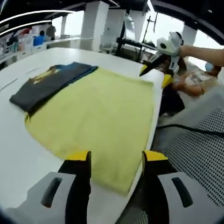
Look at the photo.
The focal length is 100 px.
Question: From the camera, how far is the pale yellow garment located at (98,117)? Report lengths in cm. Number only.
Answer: 20.5

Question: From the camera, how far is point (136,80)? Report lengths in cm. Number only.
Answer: 35.9

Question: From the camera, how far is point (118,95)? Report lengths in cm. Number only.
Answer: 27.0

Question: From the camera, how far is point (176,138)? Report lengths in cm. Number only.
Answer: 14.3

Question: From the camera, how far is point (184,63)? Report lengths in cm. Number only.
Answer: 118.5

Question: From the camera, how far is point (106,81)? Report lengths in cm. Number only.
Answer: 31.6

